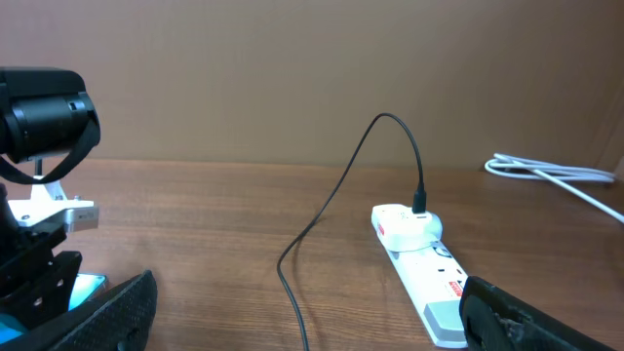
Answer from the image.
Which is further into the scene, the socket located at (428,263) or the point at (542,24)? the point at (542,24)
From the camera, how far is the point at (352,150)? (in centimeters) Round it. 64 centimeters
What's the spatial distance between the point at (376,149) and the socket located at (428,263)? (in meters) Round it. 0.33 meters
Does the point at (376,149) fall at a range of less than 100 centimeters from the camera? yes
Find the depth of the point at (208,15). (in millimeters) 542 millimeters
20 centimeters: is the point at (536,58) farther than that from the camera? yes
